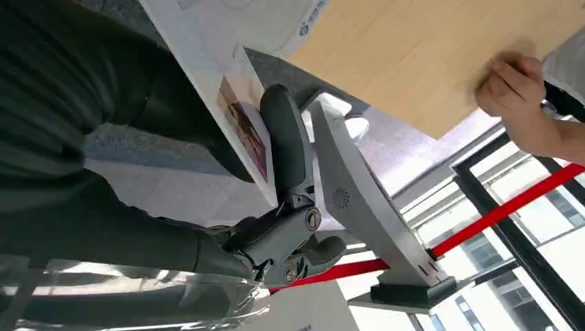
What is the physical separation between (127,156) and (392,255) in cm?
120.1

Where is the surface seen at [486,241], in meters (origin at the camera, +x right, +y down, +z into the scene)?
(2.053, 0.779, 3.146)

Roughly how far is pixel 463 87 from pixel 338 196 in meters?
0.894

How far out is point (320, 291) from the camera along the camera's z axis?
3057mm

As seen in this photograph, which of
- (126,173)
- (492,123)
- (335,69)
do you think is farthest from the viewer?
(492,123)

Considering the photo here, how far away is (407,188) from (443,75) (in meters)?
3.062

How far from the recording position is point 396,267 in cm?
112.5

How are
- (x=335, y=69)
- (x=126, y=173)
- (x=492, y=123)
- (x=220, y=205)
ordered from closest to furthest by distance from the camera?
1. (x=335, y=69)
2. (x=126, y=173)
3. (x=220, y=205)
4. (x=492, y=123)

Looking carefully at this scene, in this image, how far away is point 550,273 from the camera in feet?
8.351

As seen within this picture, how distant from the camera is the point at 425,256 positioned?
1.216 m

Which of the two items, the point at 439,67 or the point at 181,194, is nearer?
the point at 439,67

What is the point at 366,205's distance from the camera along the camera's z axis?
1.233 metres

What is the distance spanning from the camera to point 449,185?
132.72 inches

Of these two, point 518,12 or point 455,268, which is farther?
point 455,268

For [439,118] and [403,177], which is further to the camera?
[403,177]

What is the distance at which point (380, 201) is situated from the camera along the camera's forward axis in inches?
52.59

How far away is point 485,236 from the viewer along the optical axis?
3152mm

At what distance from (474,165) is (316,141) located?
2413 millimetres

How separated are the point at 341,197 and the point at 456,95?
2.851 feet

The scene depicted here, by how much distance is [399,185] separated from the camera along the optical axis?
10.116 ft

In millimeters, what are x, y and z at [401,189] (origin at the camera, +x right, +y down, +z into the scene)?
(1170, 232, 3221)

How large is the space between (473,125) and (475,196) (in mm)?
859

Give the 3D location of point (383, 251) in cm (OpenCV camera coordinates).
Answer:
(35.5, 32.6, 116.2)
